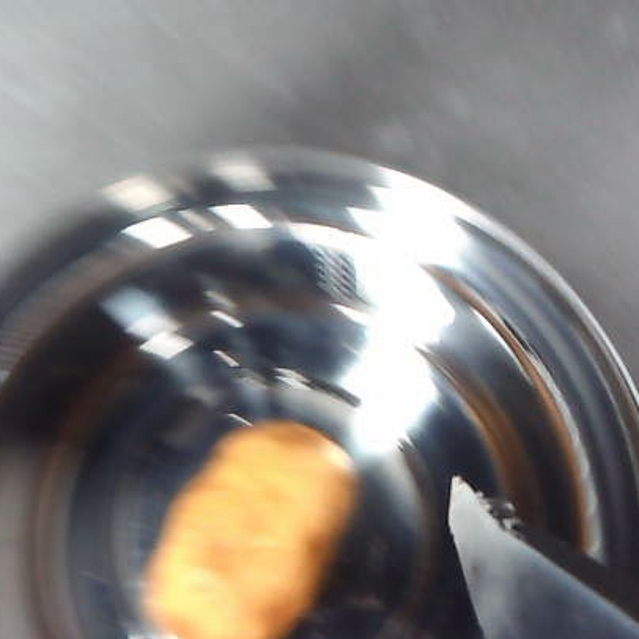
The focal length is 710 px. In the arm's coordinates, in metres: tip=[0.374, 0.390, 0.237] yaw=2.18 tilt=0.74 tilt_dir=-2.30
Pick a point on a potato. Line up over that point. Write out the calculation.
Potato: pixel (251, 543)
Spot straight below the gripper: (277, 563)
Gap right in the image ≈ -0.009 m
Gap up in the image ≈ 0.006 m
Image right, in the arm's axes = (cos(yaw), sin(yaw)) = (cos(2.18), sin(2.18)) = (-0.572, 0.820)
Image up, in the arm's axes = (-sin(yaw), cos(yaw)) = (-0.820, -0.572)
Move = gap right · image right + gap up · image up = -0.009 · (-0.572, 0.820) + 0.006 · (-0.820, -0.572) = (0.000, -0.011) m
Target = tip + move = (0.374, 0.390) + (0.000, -0.011) = (0.374, 0.379) m
Length of the move = √(0.000² + (-0.011)²) = 0.011 m
Lined up to begin with (within 0.02 m)? 0.011 < 0.02, so yes
